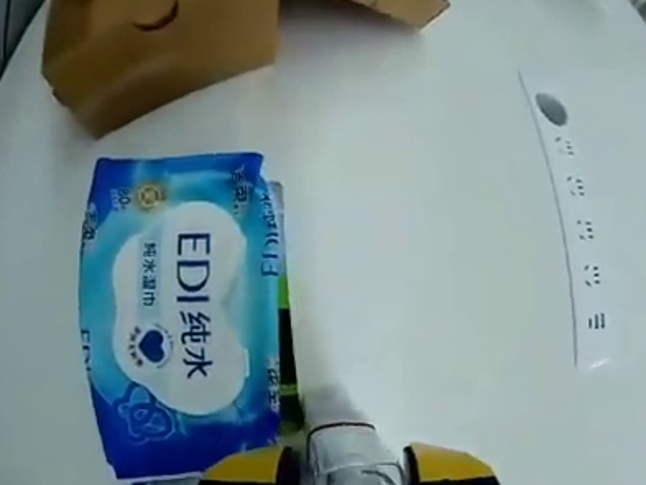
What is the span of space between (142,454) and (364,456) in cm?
12.8

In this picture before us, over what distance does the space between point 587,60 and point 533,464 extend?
0.487 meters

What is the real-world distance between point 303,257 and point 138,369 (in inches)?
4.64

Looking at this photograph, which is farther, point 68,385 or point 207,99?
point 207,99

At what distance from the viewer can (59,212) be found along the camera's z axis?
0.680 feet

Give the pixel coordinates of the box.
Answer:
(156, 22)

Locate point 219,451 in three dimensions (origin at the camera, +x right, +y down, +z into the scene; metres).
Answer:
(-0.056, 0.105, 0.149)

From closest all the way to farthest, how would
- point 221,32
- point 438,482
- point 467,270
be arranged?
point 438,482 < point 221,32 < point 467,270

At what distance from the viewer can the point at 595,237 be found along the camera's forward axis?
0.248 meters

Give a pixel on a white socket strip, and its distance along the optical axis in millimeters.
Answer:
[577, 221], 249 millimeters

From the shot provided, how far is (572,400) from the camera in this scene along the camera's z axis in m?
0.211

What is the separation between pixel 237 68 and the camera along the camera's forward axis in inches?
9.24

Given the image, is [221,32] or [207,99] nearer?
[221,32]

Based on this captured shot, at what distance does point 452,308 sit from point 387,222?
73mm

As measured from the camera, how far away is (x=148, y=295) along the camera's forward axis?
0.529 ft

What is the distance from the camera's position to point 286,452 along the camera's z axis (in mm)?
95

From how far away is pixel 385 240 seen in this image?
224mm

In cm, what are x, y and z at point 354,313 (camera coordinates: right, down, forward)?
(1.9, 4.4, 21.1)

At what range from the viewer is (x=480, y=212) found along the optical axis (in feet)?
0.778
